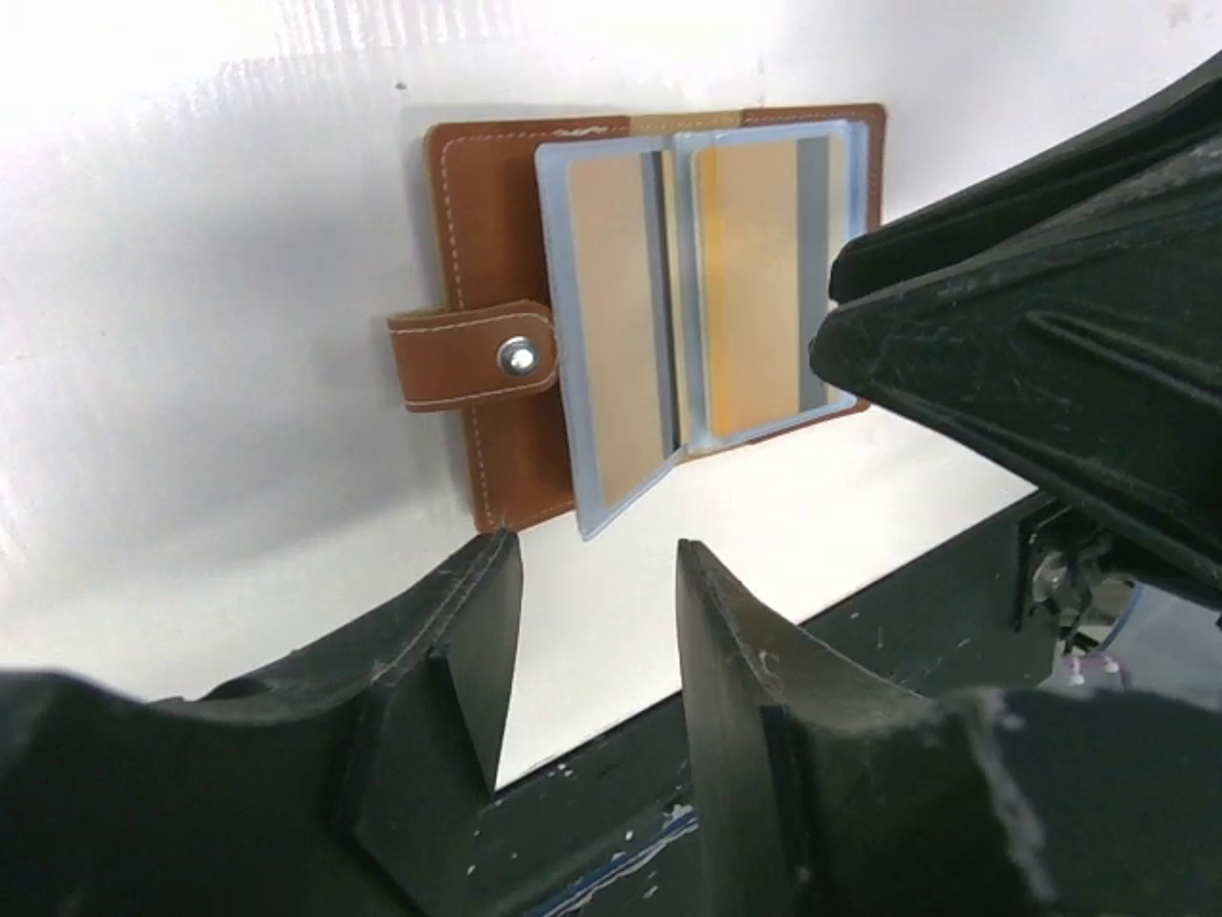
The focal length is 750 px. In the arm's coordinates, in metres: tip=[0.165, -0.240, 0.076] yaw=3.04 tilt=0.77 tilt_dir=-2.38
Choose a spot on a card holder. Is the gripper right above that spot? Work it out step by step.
Card holder: at (461, 363)
Spot straight below the gripper: (470, 460)
Offset right in the picture ≈ -0.008 m
Offset up in the picture ≈ 0.031 m
Picture right, in the arm's axes = (cos(yaw), sin(yaw)) = (cos(3.04), sin(3.04)) = (-0.995, 0.101)
Picture up, in the arm's axes = (-sin(yaw), cos(yaw)) = (-0.101, -0.995)
Move = offset right × picture right + offset up × picture up = -0.008 × (-0.995, 0.101) + 0.031 × (-0.101, -0.995) = (0.005, -0.032) m
Target = tip + move = (0.165, -0.240) + (0.005, -0.032) = (0.170, -0.272) m
Distance to move = √(0.005² + (-0.032)²) = 0.032 m
Lined up (within 0.02 m)? 0.032 ≥ 0.02, so no
